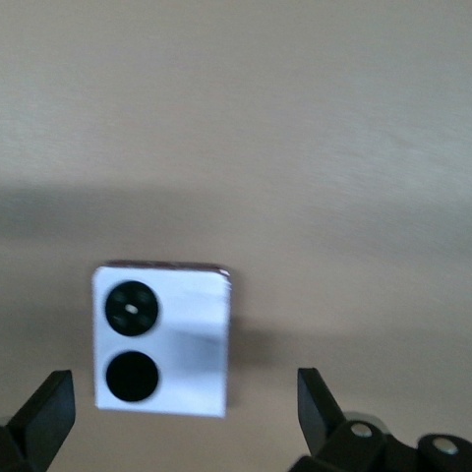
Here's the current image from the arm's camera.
### For alignment with the small pale lavender folded phone @ (161, 339), is a rightward move of the end effector required? True or false?
False.

### Question for the scene: gripper goes 4 in ahead in its facing direction — is the small pale lavender folded phone @ (161, 339) still beyond it? True or false?
False.

